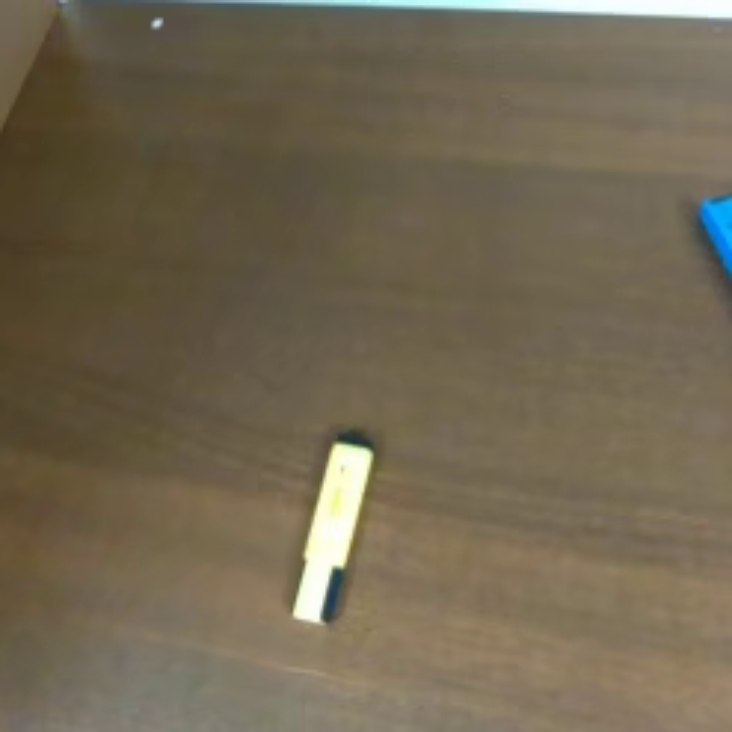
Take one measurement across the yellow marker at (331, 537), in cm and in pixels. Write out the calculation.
Real size ≈ 11.7 cm
Opposite edges: (313, 622), (354, 434)
Size in pixels = √((354 - 313)² + (622 - 434)²) = 192 px
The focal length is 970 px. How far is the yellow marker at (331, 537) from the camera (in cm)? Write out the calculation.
Depth = focal length × real size / size in pixels = 970 × 11.7 / 192 = 59.1 cm
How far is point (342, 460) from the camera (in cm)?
61.2
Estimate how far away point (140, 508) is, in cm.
63.5
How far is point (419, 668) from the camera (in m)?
0.55
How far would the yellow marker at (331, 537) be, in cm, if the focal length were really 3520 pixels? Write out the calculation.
Depth = focal length × real size / size in pixels = 3520 × 11.7 / 192 = 214.5 cm
